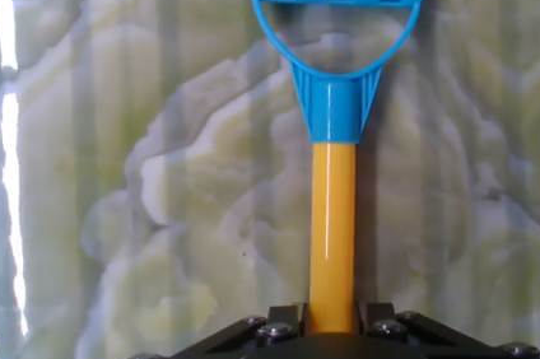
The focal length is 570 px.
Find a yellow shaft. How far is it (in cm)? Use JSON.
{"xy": [331, 222], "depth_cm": 22.0}
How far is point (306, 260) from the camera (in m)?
0.27
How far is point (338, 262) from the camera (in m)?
0.22
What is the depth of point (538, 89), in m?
0.28
